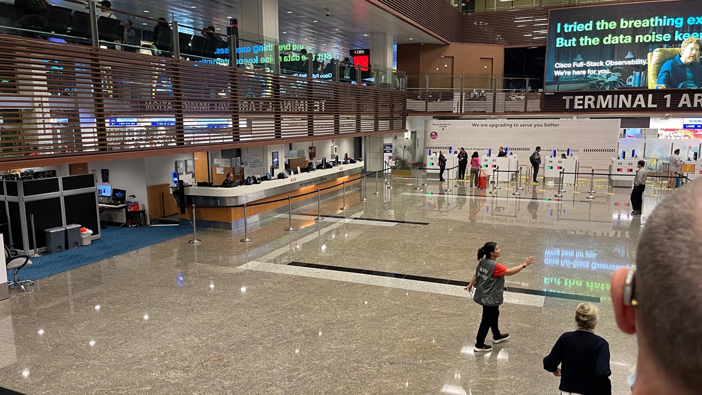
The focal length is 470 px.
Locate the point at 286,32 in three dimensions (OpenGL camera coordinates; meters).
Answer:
(-3.04, 7.77, -22.22)

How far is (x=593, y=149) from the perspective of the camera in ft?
69.5

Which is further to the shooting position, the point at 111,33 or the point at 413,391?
the point at 111,33

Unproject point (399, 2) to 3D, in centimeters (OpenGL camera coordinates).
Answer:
(195, 780, -1883)

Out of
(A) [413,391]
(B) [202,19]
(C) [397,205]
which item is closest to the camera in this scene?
(A) [413,391]

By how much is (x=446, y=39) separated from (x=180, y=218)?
60.2ft

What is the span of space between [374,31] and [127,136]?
15813 mm

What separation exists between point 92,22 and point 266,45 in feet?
17.4

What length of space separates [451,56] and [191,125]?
1966cm

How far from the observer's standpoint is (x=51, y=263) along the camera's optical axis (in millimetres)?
9828

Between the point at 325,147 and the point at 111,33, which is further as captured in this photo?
the point at 325,147

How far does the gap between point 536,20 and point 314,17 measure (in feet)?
45.3

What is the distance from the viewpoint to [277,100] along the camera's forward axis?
13453mm

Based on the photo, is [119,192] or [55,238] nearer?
[55,238]

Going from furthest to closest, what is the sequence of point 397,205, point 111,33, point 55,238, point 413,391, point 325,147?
point 325,147 > point 397,205 > point 55,238 > point 111,33 > point 413,391

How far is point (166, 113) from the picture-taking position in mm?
9922

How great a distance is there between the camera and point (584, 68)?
22.8 metres

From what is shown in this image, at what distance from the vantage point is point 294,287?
26.3 ft

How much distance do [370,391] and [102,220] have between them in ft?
39.6

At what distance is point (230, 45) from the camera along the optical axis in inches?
463

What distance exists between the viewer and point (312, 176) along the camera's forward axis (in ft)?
53.7

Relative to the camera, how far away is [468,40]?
2780 centimetres

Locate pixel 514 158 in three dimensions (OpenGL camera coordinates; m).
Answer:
(7.34, 1.76, -21.17)
